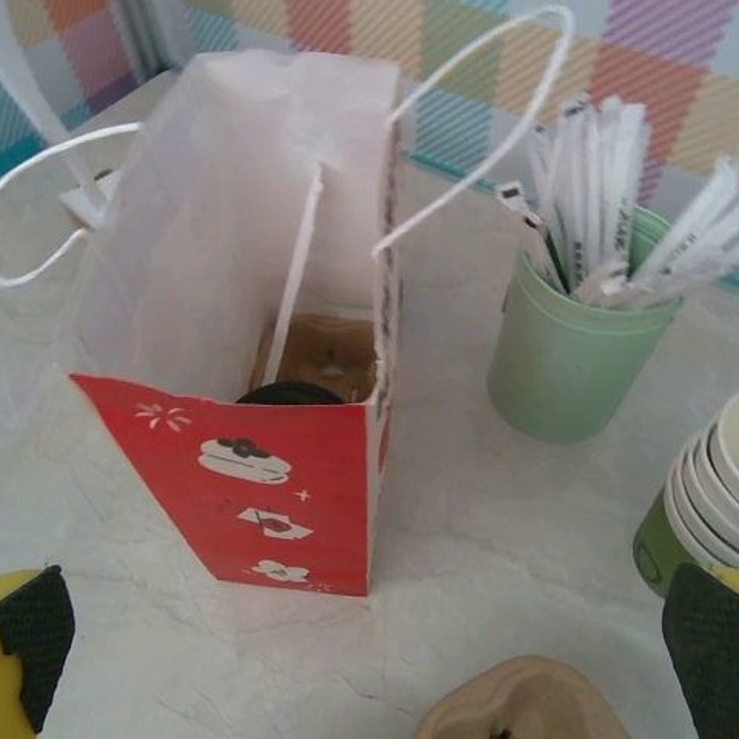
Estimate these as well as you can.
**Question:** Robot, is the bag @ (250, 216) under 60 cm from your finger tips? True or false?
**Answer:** True

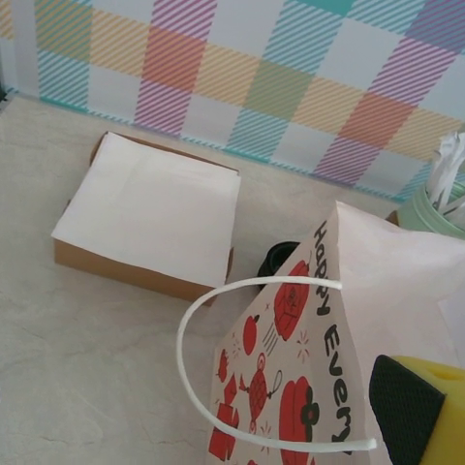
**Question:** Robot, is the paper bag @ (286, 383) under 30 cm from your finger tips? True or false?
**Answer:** True

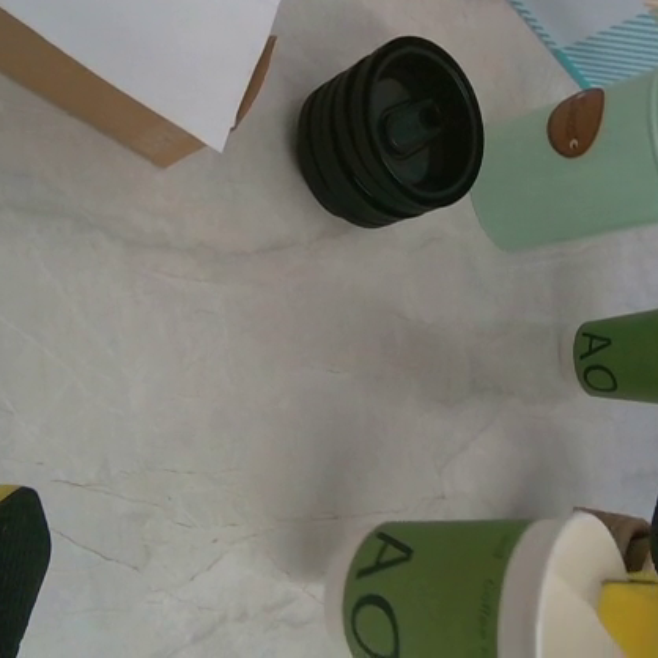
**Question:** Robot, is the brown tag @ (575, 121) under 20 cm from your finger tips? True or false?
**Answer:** False

